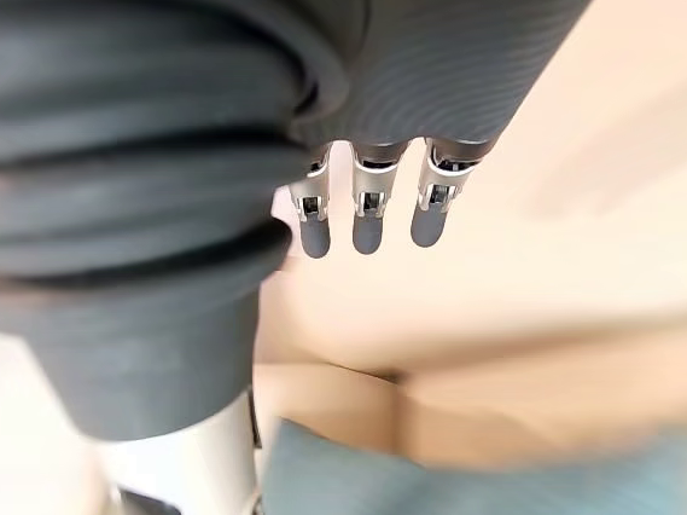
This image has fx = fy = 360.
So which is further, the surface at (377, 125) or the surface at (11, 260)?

surface at (377, 125)

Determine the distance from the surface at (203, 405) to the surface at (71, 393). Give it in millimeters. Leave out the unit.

20

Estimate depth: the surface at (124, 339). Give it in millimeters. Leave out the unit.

51

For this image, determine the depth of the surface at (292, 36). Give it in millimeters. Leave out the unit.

48

